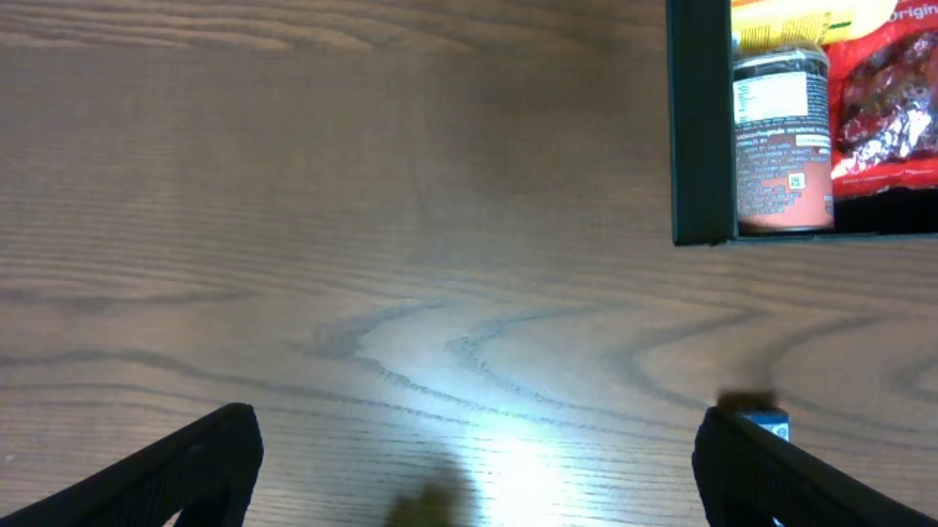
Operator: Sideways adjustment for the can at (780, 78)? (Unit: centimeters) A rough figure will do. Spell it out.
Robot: right by seventeen centimetres
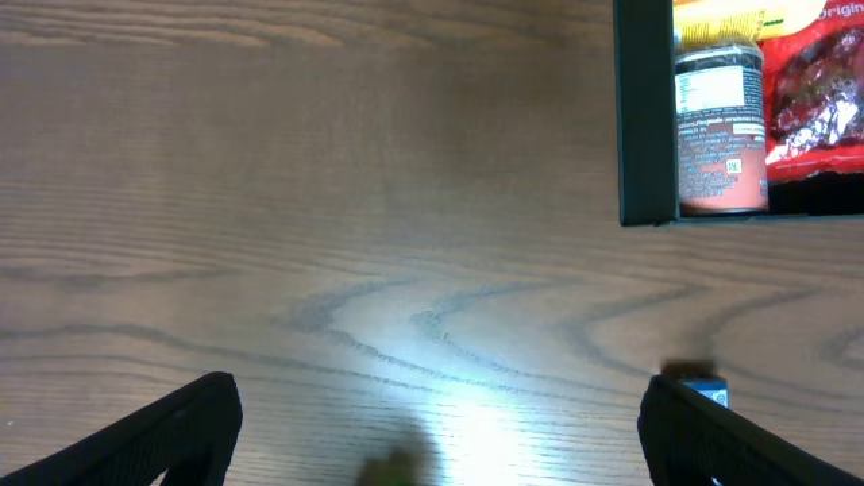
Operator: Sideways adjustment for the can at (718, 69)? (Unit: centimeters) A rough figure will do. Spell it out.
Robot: right by seventeen centimetres
